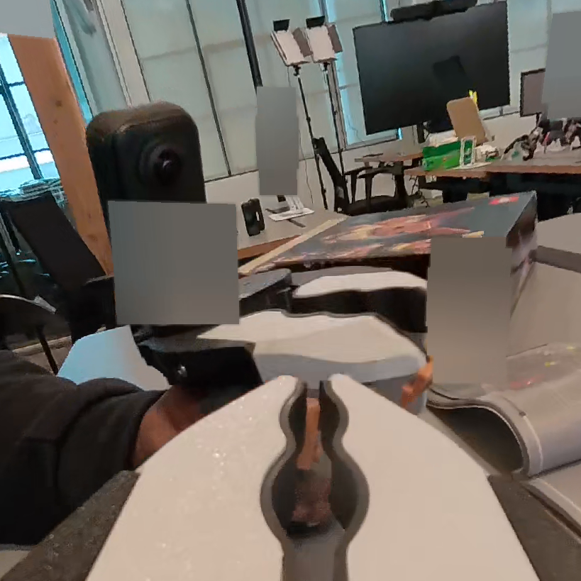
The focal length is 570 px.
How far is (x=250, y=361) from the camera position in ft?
0.626

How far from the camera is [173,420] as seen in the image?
0.798 feet

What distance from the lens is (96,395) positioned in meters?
0.315

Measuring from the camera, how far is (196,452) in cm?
9.6

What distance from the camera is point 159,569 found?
0.234 ft

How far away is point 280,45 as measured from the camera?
4.862 metres

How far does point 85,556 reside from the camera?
0.242 feet

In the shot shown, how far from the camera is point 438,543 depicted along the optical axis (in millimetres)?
75

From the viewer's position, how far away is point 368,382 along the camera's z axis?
0.555 feet
